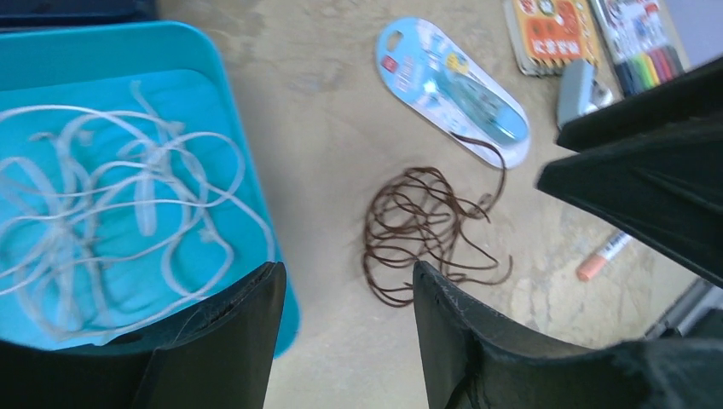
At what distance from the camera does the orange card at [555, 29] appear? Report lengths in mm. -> I'd estimate 362 mm.
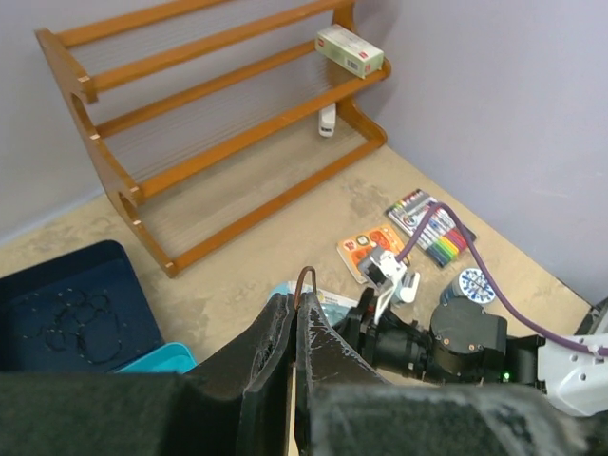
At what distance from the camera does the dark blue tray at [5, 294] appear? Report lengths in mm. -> I'd estimate 562 mm.
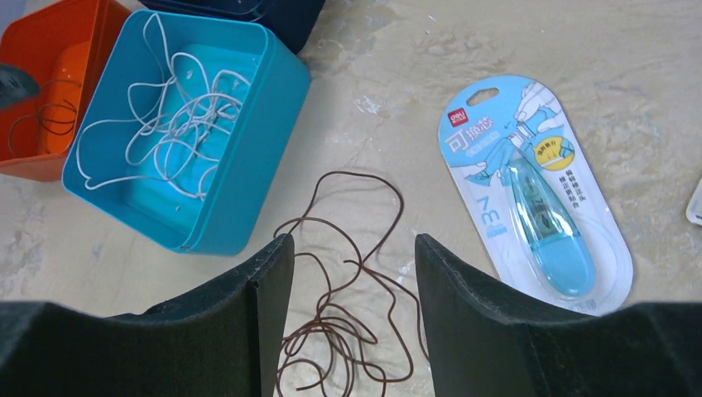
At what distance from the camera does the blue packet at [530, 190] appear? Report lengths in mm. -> I'd estimate 212 mm.
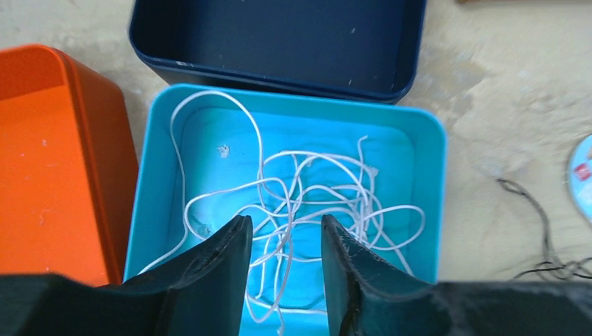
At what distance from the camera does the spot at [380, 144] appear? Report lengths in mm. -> I'd estimate 239 mm.
